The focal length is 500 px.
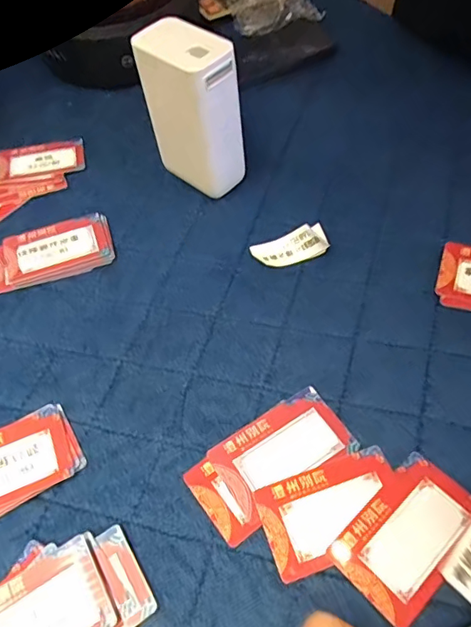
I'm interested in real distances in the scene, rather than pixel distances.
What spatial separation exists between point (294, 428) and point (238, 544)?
7.8 centimetres

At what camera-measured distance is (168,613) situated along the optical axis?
27.2 cm

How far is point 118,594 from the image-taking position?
27.5 cm

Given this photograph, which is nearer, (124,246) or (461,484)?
(461,484)

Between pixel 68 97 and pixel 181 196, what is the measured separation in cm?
22.5

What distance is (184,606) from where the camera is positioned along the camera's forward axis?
0.898ft

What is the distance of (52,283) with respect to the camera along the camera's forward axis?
415 millimetres

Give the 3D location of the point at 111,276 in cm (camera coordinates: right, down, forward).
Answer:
(-10.3, -3.1, 41.7)

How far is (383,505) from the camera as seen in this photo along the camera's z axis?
0.965 ft

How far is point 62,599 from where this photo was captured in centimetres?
27.3

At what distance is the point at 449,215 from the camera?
431 mm

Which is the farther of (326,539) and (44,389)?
(44,389)

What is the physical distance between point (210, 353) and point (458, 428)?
0.574ft

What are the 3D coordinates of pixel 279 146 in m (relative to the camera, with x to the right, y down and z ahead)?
(0.044, -0.168, 0.499)

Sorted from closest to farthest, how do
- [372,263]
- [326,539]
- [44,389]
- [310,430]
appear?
1. [326,539]
2. [310,430]
3. [44,389]
4. [372,263]

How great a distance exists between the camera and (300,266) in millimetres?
411

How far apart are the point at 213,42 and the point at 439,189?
0.770 ft

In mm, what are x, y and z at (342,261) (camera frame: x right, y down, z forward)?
(88, -43, 411)

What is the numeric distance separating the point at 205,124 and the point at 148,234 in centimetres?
10.8

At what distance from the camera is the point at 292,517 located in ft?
0.97

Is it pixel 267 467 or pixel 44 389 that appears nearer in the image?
pixel 267 467

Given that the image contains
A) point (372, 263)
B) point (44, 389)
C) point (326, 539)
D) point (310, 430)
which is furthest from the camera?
point (372, 263)

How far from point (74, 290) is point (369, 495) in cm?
27.1
